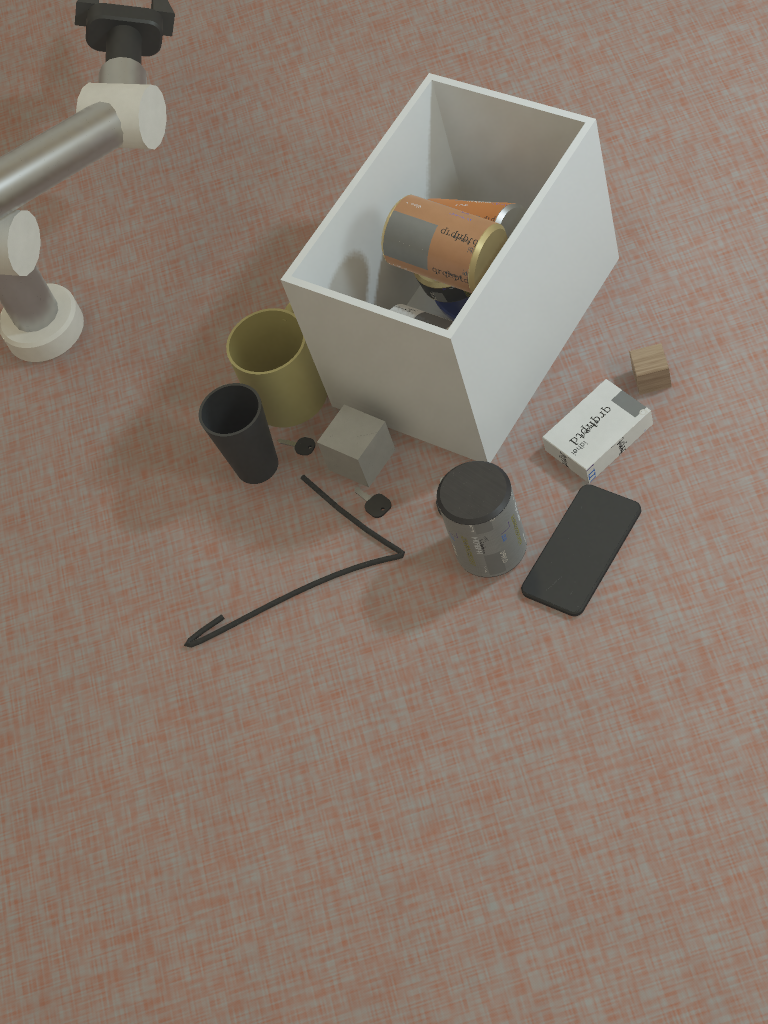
The depth of the cup at column 240, row 431 is 1.89 m.
The distance between the lens and the point at column 449, row 268 is 1.82 m.
The vector from the key at column 375, row 503 to the point at column 269, row 275 has a length of 0.36 m.
The block at column 650, row 369 sits 1.91 m from the camera.
For the point at column 553, row 664 versus the point at column 587, row 113, the deeper object is the point at column 587, row 113.
The actual distance between the block at column 650, row 369 and the cup at column 240, row 431 is close to 0.43 m.
